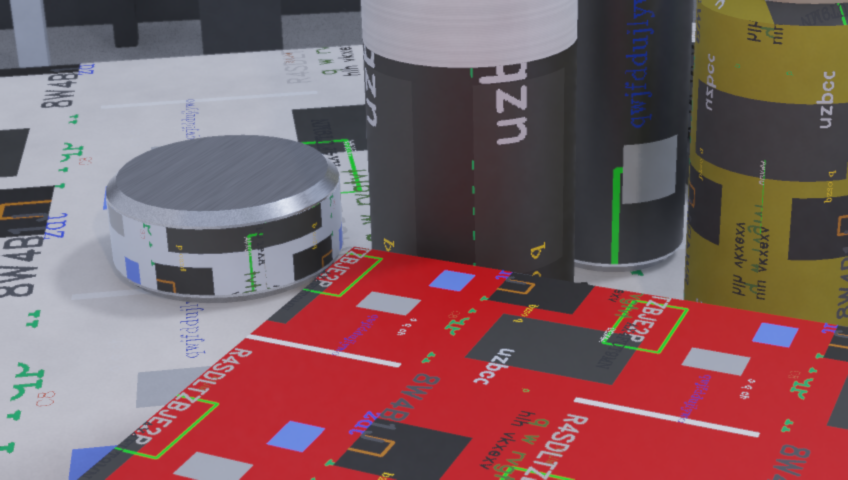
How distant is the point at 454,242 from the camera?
0.43 meters

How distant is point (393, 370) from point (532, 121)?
90 millimetres

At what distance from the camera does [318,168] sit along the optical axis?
0.57 metres

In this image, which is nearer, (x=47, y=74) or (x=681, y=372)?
(x=681, y=372)

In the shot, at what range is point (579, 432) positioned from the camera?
1.105 ft

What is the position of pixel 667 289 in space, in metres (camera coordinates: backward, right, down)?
(-0.547, 0.086, 0.017)

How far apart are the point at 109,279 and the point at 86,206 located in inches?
2.94

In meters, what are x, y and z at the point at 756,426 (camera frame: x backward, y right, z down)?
(-0.337, 0.072, 0.040)

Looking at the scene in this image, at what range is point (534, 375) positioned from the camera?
1.184 ft

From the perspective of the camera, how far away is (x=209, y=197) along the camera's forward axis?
54.4cm

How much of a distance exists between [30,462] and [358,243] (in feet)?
0.58

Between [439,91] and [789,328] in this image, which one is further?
[439,91]

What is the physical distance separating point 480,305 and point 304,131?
0.33m

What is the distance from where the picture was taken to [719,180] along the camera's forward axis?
1.482 feet

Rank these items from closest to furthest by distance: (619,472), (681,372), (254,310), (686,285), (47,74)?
(619,472), (681,372), (686,285), (254,310), (47,74)

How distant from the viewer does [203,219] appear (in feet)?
1.74

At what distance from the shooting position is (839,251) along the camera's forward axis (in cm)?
44.8

